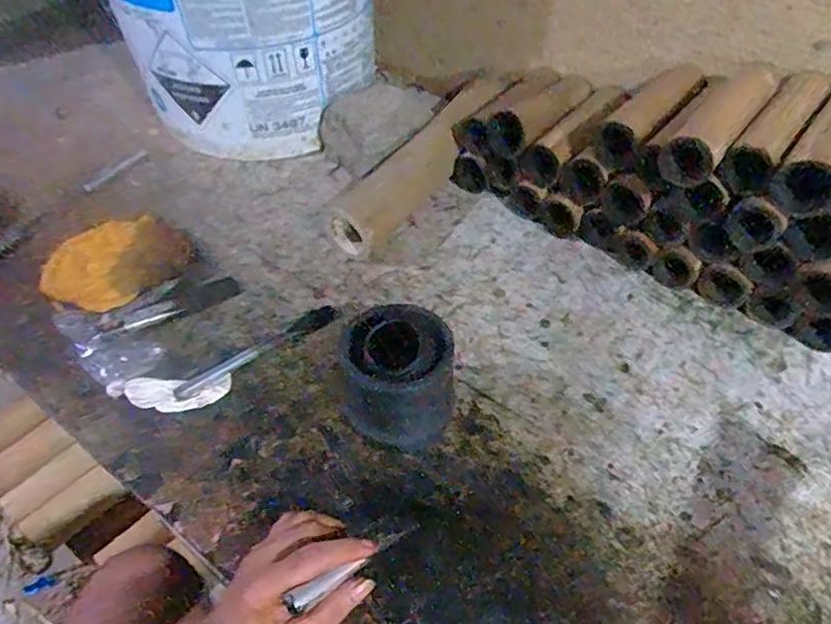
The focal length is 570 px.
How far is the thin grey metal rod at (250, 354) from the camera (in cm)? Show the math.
Endpoints: (173, 394), (335, 309)
True span ≈ 19.8 cm
Span in the image = √((335 − 173)² + (394 − 309)²) = 183 px
Depth = focal length × true span ÷ span in the image = 570 × 19.8 ÷ 183 = 61.7 cm
